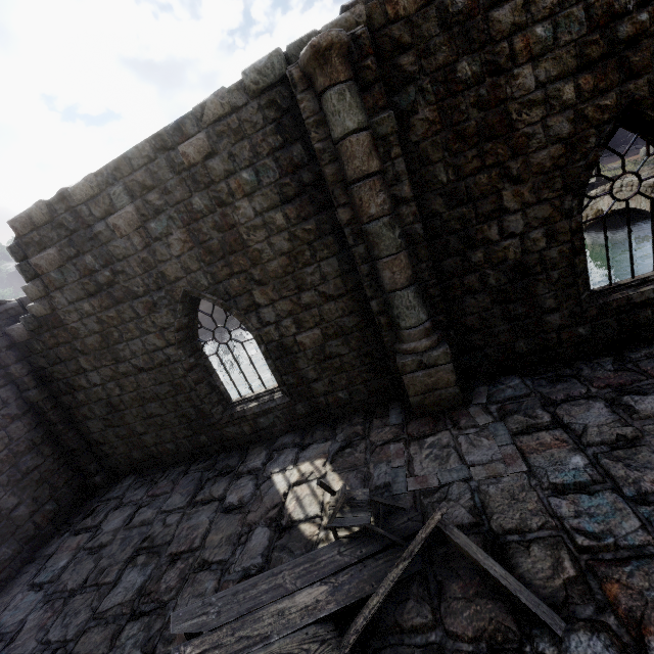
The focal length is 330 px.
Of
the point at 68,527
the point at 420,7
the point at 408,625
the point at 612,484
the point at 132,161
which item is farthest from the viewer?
the point at 68,527

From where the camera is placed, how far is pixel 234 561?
17.9 feet

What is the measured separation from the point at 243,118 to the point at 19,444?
915 cm

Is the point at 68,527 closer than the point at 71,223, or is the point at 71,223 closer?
the point at 71,223

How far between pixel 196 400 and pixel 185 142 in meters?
5.64

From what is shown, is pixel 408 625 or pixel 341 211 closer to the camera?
pixel 408 625

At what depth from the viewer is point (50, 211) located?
6.63 metres

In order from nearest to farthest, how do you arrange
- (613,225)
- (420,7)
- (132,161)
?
1. (420,7)
2. (132,161)
3. (613,225)

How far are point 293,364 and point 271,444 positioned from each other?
7.41 feet

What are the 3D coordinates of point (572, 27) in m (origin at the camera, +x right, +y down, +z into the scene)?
(3.56, -4.35, 4.74)

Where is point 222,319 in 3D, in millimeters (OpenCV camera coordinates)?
(-11351, -831, 35438)

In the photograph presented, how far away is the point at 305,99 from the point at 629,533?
7129 mm

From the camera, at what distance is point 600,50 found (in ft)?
15.7

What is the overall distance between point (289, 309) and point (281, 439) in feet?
11.1

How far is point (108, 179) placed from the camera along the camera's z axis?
623cm

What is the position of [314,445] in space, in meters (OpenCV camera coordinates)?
(-0.29, 2.66, 7.36)

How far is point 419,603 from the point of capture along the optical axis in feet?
12.7

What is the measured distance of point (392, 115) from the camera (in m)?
5.07

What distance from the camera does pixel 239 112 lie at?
18.3 feet

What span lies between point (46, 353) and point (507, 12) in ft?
37.6

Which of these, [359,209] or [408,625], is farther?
[359,209]

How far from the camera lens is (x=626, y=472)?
4273mm

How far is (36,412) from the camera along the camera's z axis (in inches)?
334
